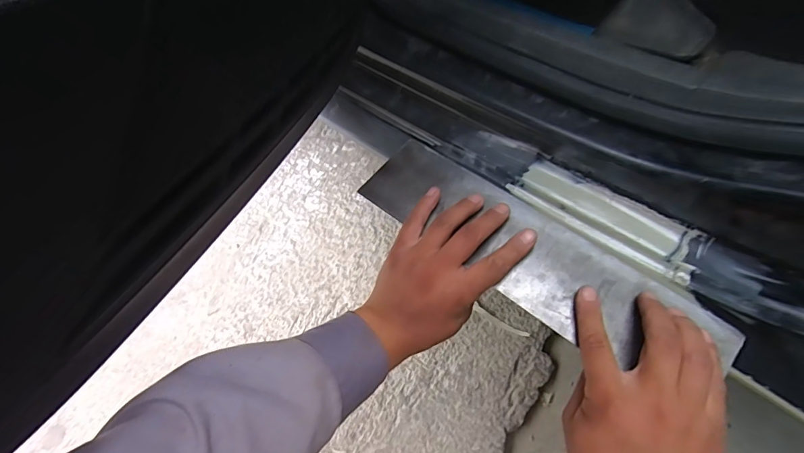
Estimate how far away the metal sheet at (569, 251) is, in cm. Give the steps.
Edge pixels: (381, 170), (729, 371)
True size: about 35.8 cm
Apparent size = sqrt((729 - 381)^2 + (371 - 170)^2) = 402 px
Focal length: about 420 px
Depth = focal length * true size / apparent size = 420 * 35.8 / 402 = 37.4 cm
